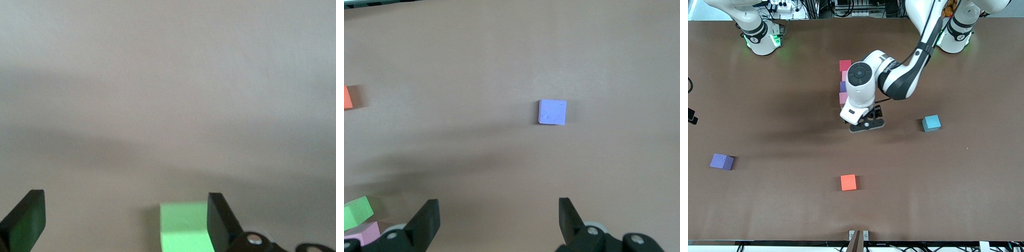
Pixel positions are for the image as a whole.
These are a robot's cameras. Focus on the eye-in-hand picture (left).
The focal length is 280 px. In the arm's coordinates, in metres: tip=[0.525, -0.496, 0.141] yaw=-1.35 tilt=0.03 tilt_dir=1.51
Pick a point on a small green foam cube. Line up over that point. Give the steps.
Small green foam cube: at (183, 235)
Going straight down, the gripper lands at: (139, 146)
Gap right in the picture ≈ 0.047 m
Gap up in the picture ≈ -0.095 m
Picture right, in the arm's axes = (cos(yaw), sin(yaw)) = (cos(-1.35), sin(-1.35)) = (0.219, -0.976)
Picture up, in the arm's axes = (-sin(yaw), cos(yaw)) = (0.976, 0.219)
Move = gap right × picture right + gap up × picture up = 0.047 × (0.219, -0.976) + (-0.095) × (0.976, 0.219) = (-0.082, -0.067) m
Target = tip + move = (0.525, -0.496) + (-0.082, -0.067) = (0.443, -0.563) m
Distance to move = √((-0.082)² + (-0.067)²) = 0.106 m
Lined up already (within 0.02 m)? 0.106 ≥ 0.02, so no
